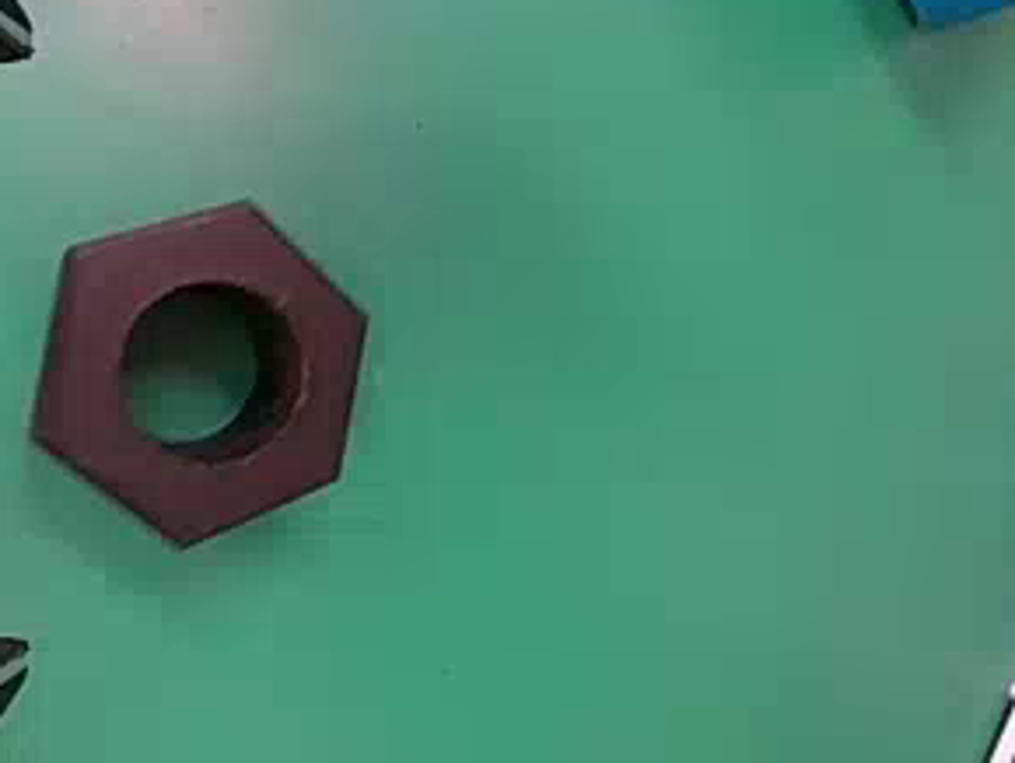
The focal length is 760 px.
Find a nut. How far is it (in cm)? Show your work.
Location: (204, 484)
Endpoints: (171, 539), (229, 208)
Size in the image = √((229 - 171)² + (539 - 208)²) = 336 px
True size ≈ 9.2 cm
Depth = focal length · true size / size in the image = 760 · 9.2 / 336 = 20.8 cm
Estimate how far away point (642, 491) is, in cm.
34.3
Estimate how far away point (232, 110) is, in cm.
26.1
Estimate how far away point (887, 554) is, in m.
0.42
